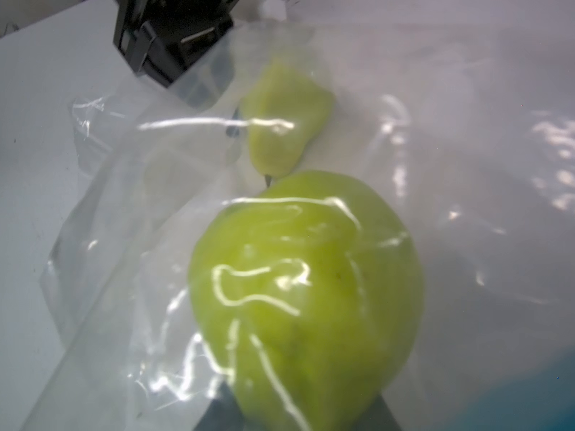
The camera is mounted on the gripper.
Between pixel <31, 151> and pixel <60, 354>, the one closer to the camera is pixel <60, 354>.
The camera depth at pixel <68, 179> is 23.6 centimeters.
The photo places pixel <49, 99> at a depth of 30.4 centimeters.
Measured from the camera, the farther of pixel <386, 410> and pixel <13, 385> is pixel <13, 385>.
